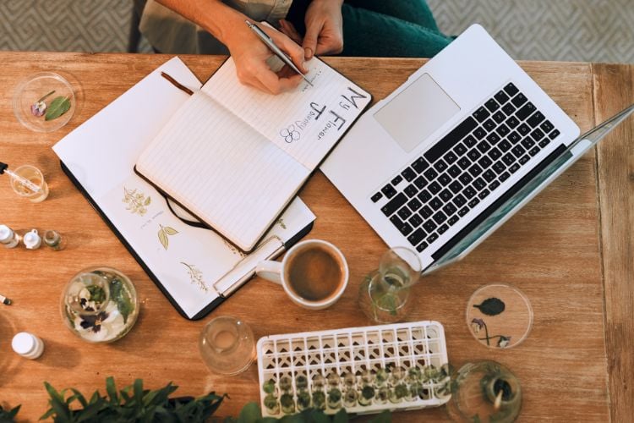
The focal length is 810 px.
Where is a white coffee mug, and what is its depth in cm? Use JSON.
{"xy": [308, 259], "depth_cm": 101.2}
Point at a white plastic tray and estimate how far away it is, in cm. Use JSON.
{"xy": [355, 358], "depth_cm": 101.2}
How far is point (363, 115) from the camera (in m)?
1.093
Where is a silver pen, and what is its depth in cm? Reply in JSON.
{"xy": [276, 49], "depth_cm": 107.4}
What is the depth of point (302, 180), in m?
1.063
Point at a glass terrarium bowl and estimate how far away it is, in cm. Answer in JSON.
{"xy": [100, 304], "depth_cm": 101.9}
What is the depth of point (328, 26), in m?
1.163
